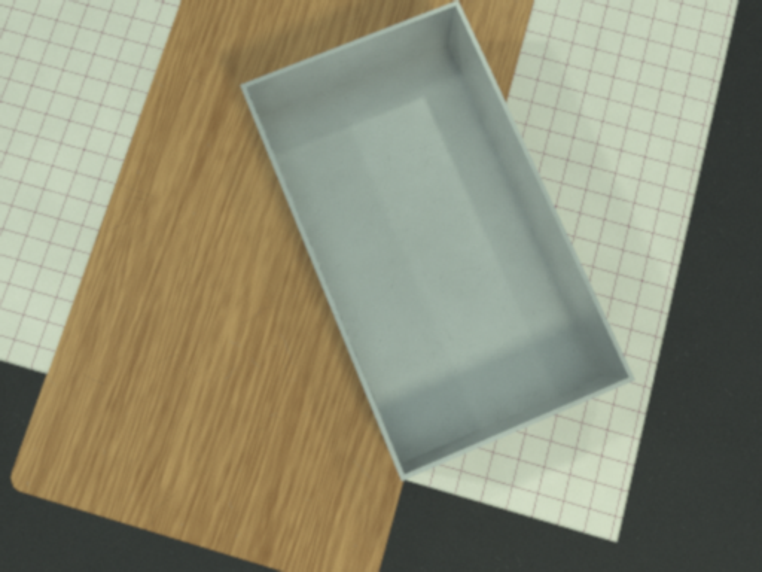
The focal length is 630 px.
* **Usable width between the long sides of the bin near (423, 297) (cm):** 16
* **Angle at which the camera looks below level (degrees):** 82
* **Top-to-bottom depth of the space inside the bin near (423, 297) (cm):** 5
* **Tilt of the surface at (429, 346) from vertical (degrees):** 90
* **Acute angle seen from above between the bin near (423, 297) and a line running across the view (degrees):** 67
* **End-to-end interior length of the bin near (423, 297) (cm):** 29
